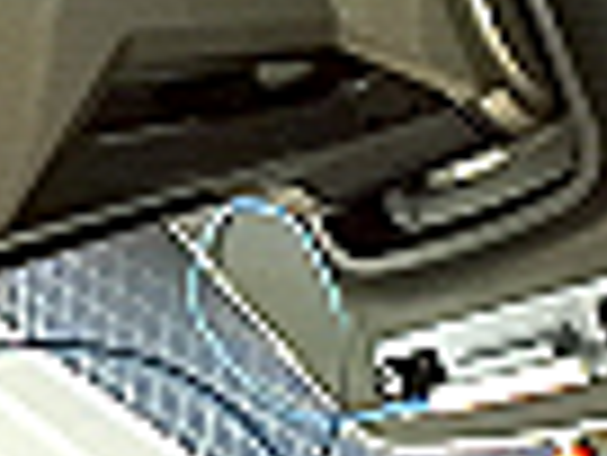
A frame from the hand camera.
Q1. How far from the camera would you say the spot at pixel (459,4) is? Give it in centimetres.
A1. 37.9

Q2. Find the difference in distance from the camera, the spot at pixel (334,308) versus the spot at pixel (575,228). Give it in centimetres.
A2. 12.3

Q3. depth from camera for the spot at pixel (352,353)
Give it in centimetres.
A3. 55.6

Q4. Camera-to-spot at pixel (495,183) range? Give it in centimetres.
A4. 50.5

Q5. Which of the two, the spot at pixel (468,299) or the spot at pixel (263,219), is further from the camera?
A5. spot at pixel (263,219)

